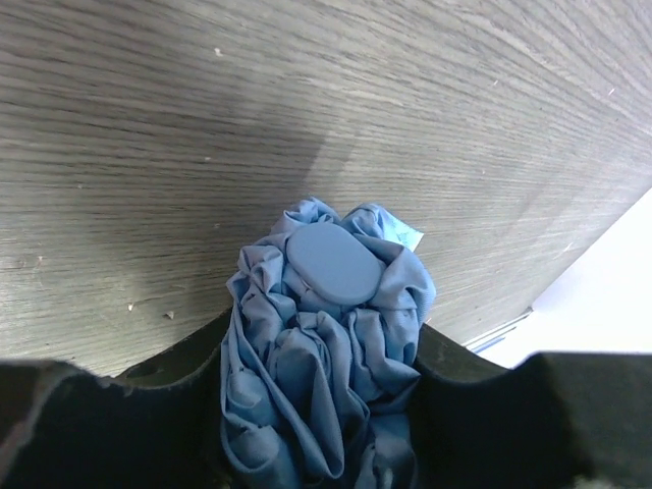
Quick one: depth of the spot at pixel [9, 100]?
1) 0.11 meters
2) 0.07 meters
2) 0.07 meters
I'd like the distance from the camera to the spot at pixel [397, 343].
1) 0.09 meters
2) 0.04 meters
1) 0.09 meters
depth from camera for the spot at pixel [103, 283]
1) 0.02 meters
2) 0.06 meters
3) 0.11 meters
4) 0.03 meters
3) 0.11 meters
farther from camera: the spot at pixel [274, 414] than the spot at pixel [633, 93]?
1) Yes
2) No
2) No
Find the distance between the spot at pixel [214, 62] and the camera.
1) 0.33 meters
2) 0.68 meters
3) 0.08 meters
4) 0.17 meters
3) 0.08 meters
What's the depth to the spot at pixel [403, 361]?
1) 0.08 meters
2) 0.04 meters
1) 0.08 meters
